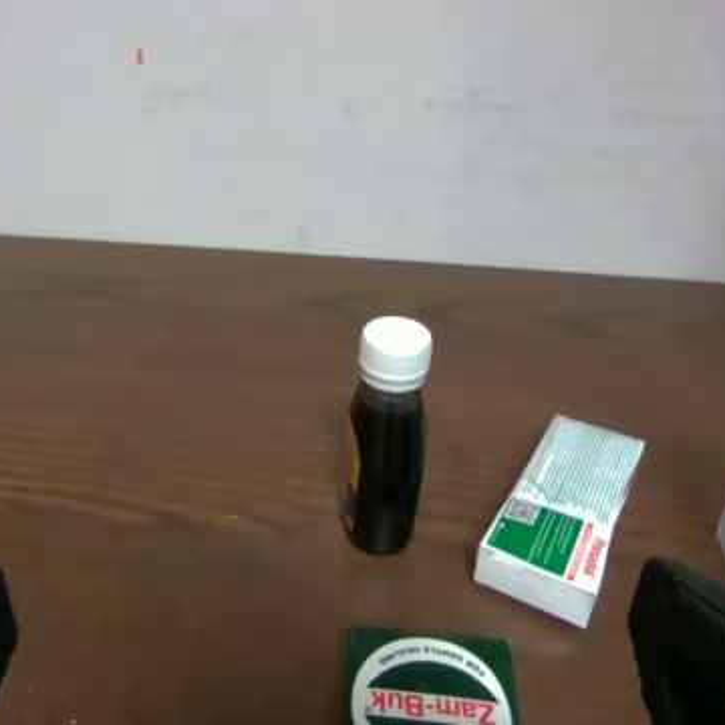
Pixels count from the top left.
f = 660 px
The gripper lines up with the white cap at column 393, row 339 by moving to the right.
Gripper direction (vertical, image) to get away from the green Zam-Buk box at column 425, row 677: up.
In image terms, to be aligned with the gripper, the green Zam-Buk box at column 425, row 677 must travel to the left.
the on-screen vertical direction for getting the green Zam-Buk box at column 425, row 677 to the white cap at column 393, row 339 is up
